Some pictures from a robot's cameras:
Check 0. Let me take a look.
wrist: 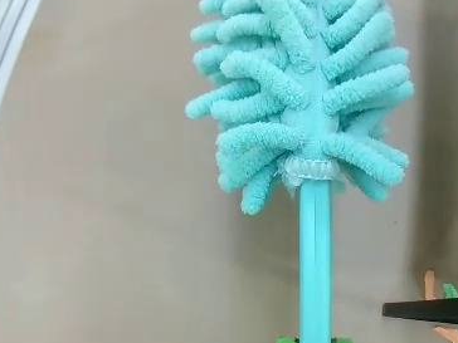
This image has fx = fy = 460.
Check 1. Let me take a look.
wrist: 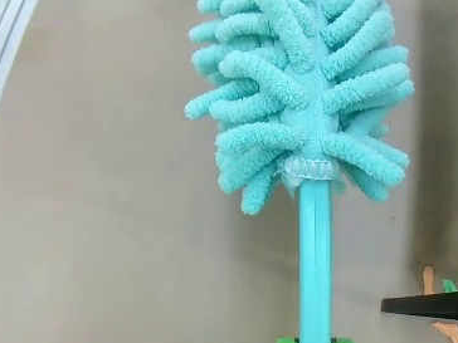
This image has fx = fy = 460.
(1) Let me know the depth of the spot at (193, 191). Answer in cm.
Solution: 38.6 centimeters
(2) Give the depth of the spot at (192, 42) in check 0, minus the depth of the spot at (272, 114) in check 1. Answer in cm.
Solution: 30.1 centimeters
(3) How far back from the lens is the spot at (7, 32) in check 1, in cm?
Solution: 61.9 centimeters
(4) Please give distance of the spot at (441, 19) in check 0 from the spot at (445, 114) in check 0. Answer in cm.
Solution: 11.5 centimeters
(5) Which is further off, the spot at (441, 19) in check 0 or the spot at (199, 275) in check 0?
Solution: the spot at (441, 19) in check 0
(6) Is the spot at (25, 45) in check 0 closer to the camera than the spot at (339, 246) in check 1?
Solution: no
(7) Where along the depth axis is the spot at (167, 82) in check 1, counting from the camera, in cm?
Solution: 41.8 centimeters
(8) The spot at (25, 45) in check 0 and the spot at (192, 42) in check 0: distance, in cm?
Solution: 18.2 centimeters
